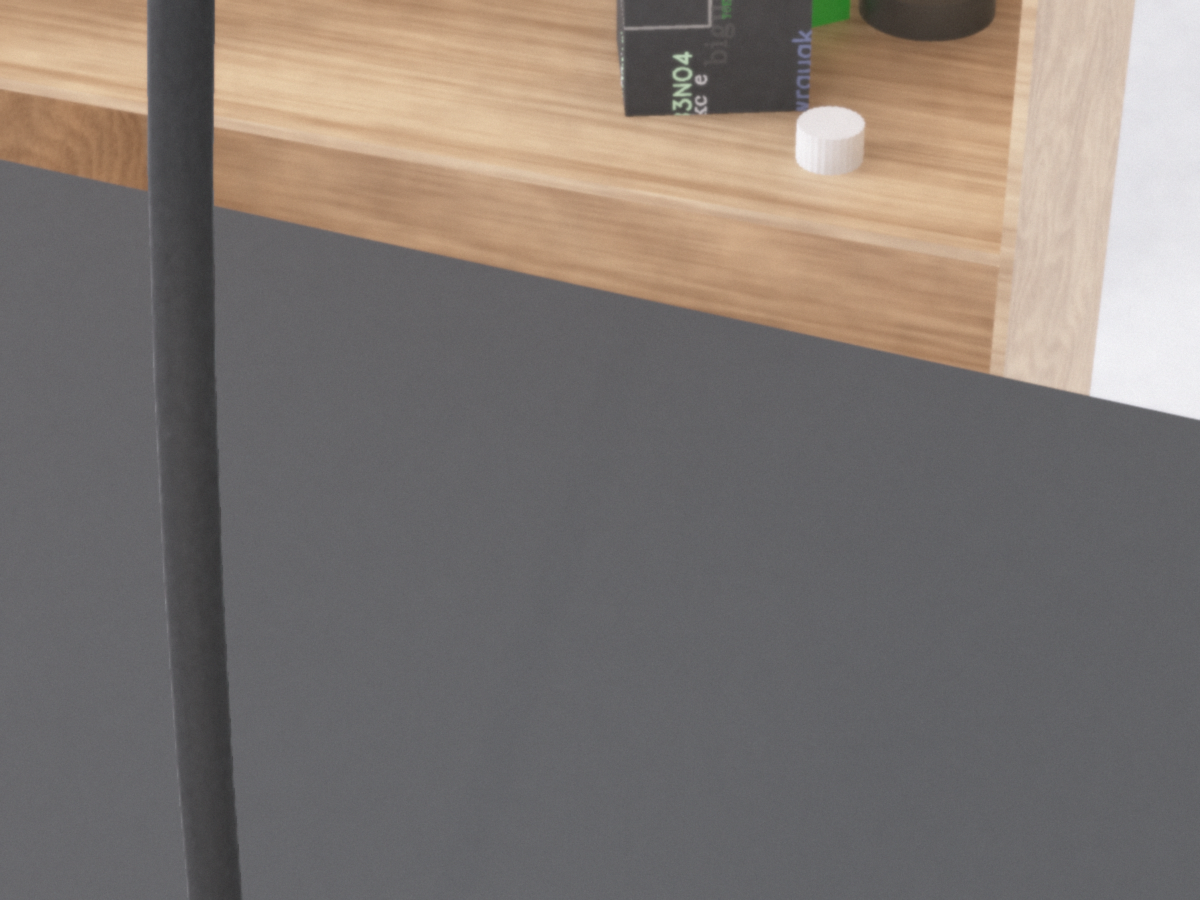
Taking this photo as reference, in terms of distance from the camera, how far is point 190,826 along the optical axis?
1.420ft

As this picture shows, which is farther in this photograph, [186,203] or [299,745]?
[299,745]

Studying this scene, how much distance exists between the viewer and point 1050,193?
4.005 ft

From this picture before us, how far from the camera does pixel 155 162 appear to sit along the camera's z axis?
14.41 inches

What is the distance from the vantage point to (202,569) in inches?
15.88

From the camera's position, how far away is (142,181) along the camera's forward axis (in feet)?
5.386

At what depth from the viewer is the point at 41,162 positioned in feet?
4.995

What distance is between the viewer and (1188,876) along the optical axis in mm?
662

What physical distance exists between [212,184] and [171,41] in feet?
0.077

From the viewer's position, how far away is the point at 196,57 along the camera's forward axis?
1.171 ft

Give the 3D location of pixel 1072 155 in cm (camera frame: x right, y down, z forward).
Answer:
(21.5, -13.4, 126.2)

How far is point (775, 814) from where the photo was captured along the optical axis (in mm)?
681

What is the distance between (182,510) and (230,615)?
352mm

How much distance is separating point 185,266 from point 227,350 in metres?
0.477

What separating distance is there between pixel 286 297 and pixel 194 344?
493 millimetres

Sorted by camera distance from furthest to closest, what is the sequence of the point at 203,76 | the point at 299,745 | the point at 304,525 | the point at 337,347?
1. the point at 337,347
2. the point at 304,525
3. the point at 299,745
4. the point at 203,76

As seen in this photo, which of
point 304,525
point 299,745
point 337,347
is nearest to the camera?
point 299,745

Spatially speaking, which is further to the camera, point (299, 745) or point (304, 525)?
point (304, 525)

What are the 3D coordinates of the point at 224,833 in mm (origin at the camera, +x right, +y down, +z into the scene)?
(-59, 60, 434)

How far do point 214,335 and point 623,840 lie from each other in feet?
1.035

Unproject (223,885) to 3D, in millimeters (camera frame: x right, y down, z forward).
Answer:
(-60, 69, 440)
